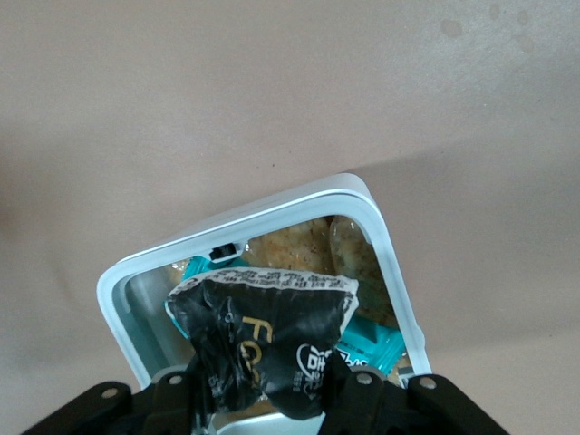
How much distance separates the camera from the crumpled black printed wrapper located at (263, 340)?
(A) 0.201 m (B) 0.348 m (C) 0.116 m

C

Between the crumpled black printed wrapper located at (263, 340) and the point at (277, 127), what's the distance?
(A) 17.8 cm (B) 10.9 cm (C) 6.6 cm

A

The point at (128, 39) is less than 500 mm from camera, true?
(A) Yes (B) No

A

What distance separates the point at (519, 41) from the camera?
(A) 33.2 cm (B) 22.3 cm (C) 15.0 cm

B

